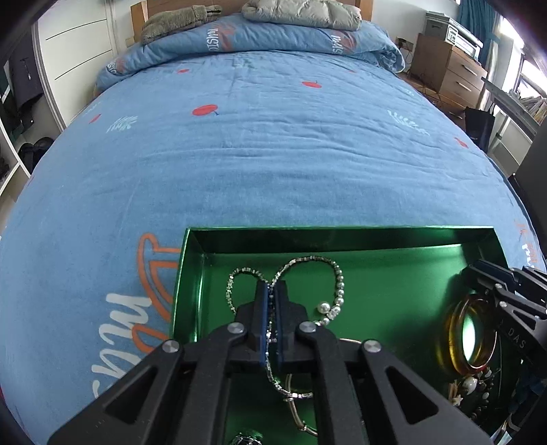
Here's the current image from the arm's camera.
Prompt: From where the camera is, is pixel (103,271) the more distant one compared to pixel (286,70)?
Response: no

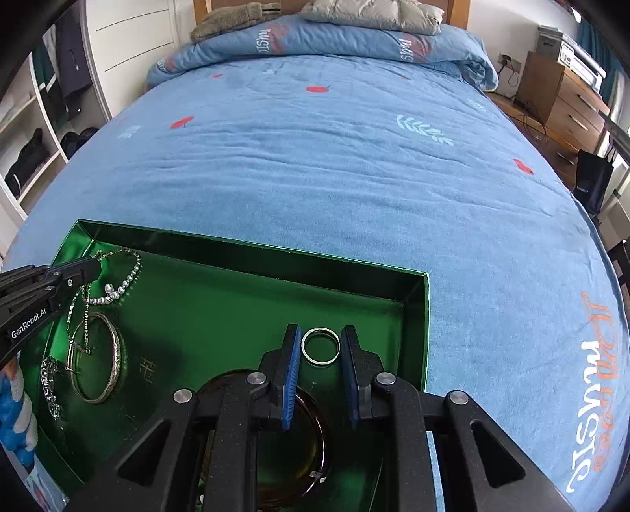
Prompt: From where the camera is, is pixel (316,153) the more distant one compared to pixel (421,250)?
Response: yes

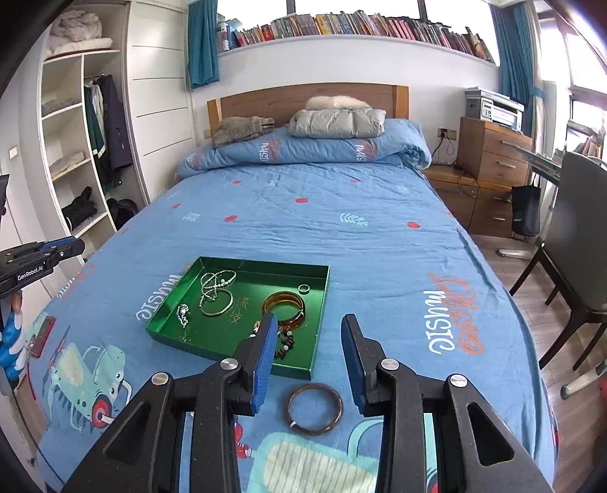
Prompt: From where the camera is, is pixel (474,245) the more distant one compared to pixel (439,303)?
Response: yes

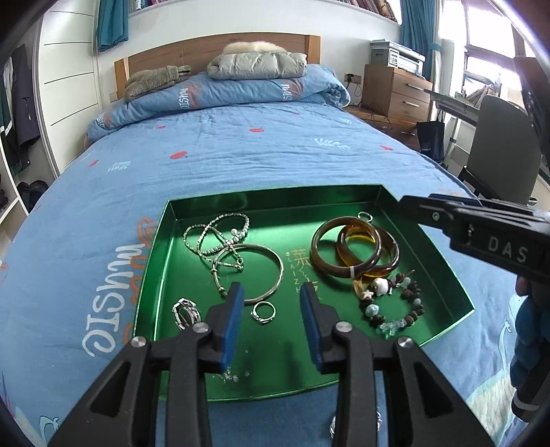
Prompt: From where the camera is, is pixel (180,155) the more distant one compared to pixel (234,244)?
Response: yes

